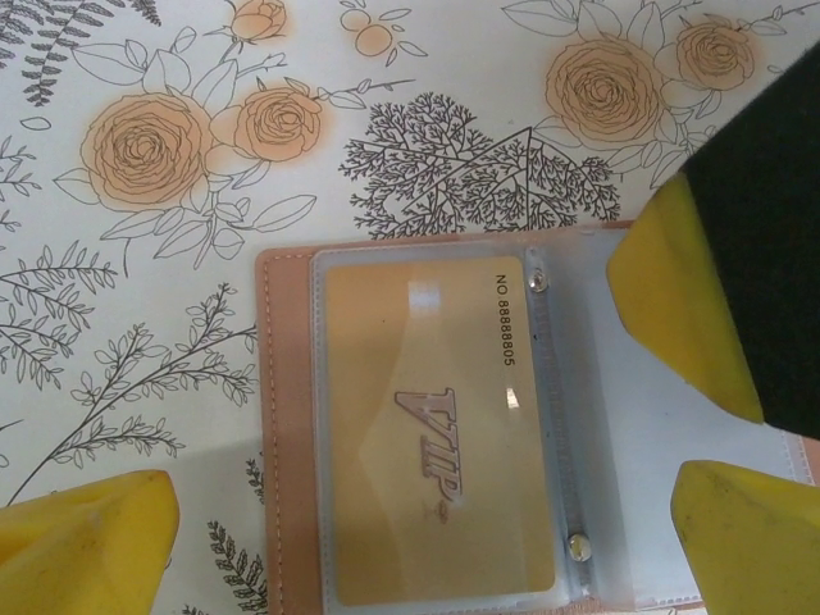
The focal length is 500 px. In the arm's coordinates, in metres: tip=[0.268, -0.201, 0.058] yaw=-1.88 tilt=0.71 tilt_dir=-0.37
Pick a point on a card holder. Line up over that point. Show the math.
Card holder: pixel (477, 442)
Spot straight below the gripper: (415, 477)
Offset right in the image ≈ 0.016 m
Offset up in the image ≈ 0.008 m
Image right, in the arm's axes = (cos(yaw), sin(yaw)) = (cos(-1.88), sin(-1.88)) = (-0.304, -0.953)
Image up, in the arm's axes = (-sin(yaw), cos(yaw)) = (0.953, -0.304)
Move = offset right × image right + offset up × image up = 0.016 × (-0.304, -0.953) + 0.008 × (0.953, -0.304) = (0.003, -0.018) m
Goal = tip + move = (0.268, -0.201) + (0.003, -0.018) = (0.271, -0.219) m
Distance to move = √(0.003² + (-0.018)²) = 0.018 m
Already lined up (within 0.02 m)? 0.018 < 0.02, so yes
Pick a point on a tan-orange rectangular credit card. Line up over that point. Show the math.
Tan-orange rectangular credit card: pixel (440, 509)
Spot straight below the gripper: (415, 477)
Offset right in the image ≈ 0.007 m
Offset up in the image ≈ -0.007 m
Image right, in the arm's axes = (cos(yaw), sin(yaw)) = (cos(-1.88), sin(-1.88)) = (-0.304, -0.953)
Image up, in the arm's axes = (-sin(yaw), cos(yaw)) = (0.953, -0.304)
Move = offset right × image right + offset up × image up = 0.007 × (-0.304, -0.953) + (-0.007) × (0.953, -0.304) = (-0.009, -0.005) m
Goal = tip + move = (0.268, -0.201) + (-0.009, -0.005) = (0.259, -0.206) m
Distance to move = √((-0.009)² + (-0.005)²) = 0.010 m
Already lined up (within 0.02 m)? 0.010 < 0.02, so yes
